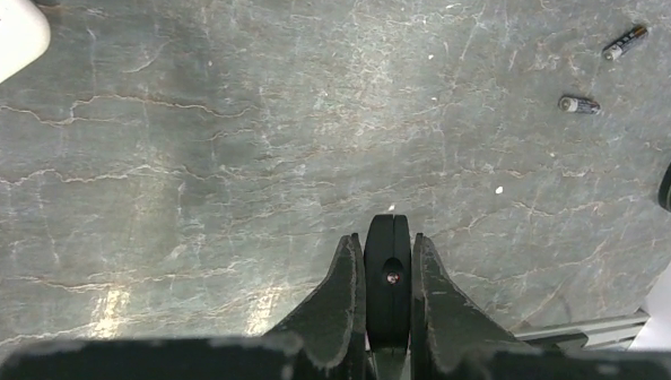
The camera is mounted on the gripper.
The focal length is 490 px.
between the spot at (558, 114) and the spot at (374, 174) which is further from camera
the spot at (558, 114)

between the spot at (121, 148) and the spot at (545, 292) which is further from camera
the spot at (545, 292)

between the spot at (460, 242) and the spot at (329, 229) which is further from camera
the spot at (460, 242)

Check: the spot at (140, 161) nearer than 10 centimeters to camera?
no

